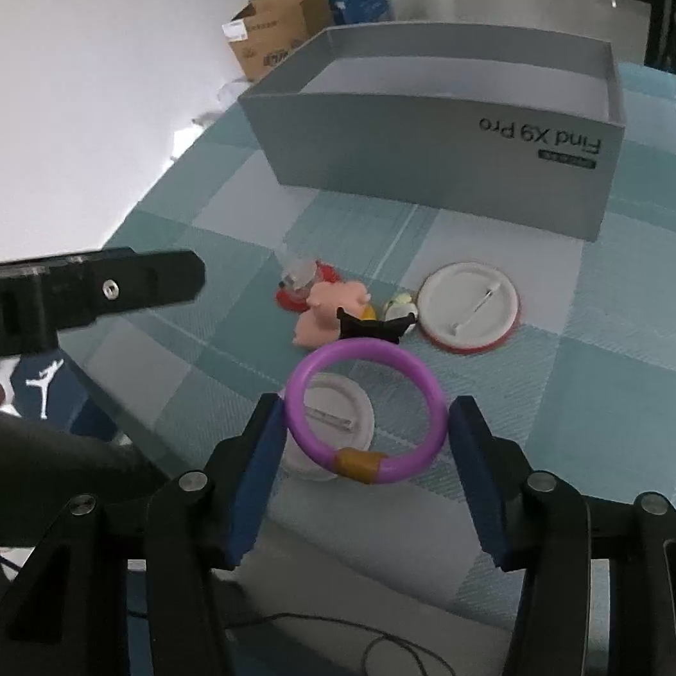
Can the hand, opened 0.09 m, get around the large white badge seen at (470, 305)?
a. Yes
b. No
a
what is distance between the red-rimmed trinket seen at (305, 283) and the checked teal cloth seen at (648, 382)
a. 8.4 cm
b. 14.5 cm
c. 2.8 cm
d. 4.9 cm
b
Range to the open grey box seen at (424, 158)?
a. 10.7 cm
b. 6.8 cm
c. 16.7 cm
c
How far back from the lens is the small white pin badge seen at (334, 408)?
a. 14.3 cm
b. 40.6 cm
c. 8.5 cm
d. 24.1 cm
a
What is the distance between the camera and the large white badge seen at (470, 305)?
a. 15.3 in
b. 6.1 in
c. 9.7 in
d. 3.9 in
b
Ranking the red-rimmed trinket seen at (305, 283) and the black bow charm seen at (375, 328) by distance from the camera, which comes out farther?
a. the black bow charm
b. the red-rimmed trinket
b
